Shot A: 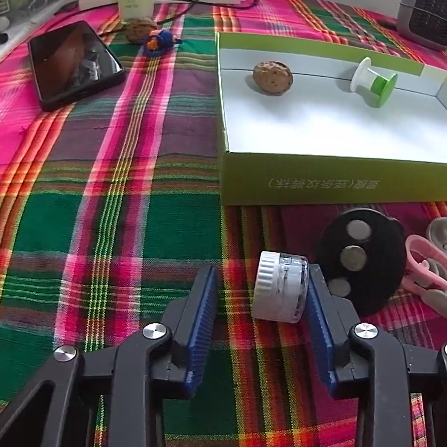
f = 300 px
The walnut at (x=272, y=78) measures 3 cm across.
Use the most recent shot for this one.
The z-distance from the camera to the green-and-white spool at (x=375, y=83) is 23 cm.
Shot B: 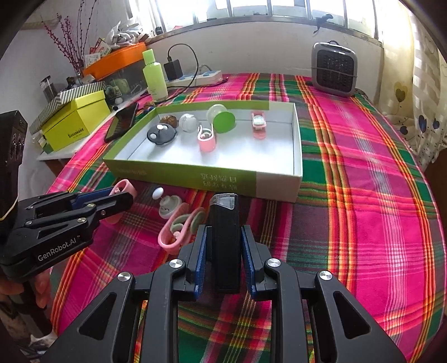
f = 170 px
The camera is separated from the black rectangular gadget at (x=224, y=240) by 10 cm.
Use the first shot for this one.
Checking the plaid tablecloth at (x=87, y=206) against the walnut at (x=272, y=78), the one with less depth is the plaid tablecloth.
